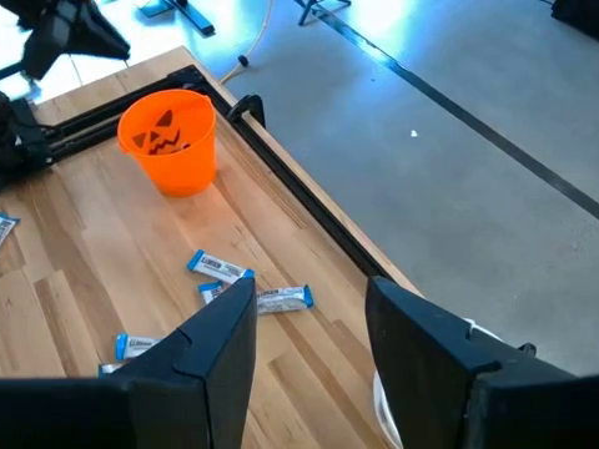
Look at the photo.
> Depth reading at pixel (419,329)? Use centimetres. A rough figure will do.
8
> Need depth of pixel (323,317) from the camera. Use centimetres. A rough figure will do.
55
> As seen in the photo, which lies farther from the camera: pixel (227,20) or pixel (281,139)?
pixel (227,20)
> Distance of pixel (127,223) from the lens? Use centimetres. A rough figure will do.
63
